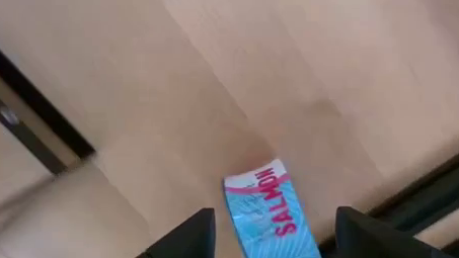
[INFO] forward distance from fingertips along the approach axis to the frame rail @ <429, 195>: 0.085 m
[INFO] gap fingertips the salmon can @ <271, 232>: 0.060 m
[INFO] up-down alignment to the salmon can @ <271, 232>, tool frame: down: 0.033 m
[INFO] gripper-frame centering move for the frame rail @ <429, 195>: right: 0.102 m, down: 0.029 m
